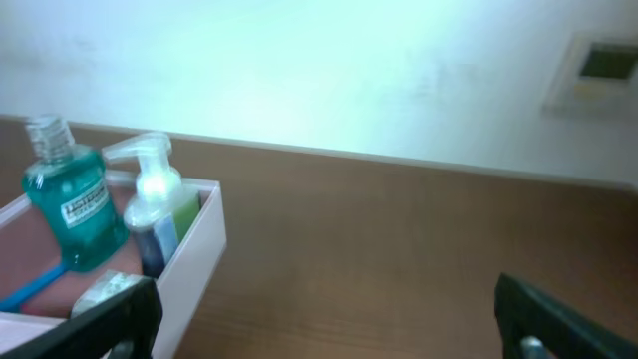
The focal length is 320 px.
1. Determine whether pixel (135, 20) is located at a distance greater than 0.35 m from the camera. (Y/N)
Y.
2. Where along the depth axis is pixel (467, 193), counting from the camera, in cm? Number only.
57
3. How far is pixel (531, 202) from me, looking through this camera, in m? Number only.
0.55
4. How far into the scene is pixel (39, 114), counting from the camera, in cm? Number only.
73
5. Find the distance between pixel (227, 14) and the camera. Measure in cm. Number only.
57
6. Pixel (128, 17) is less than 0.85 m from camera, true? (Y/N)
Y.
